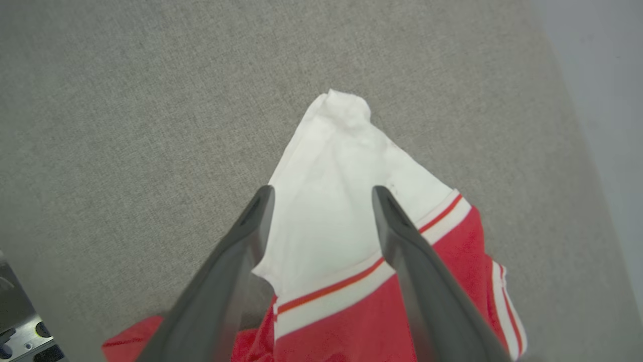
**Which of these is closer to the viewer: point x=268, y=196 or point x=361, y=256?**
point x=268, y=196

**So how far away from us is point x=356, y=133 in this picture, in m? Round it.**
0.17 m

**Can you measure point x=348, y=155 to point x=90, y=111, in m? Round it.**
0.17 m

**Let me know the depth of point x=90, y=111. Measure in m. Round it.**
0.15 m

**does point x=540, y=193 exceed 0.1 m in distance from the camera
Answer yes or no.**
yes

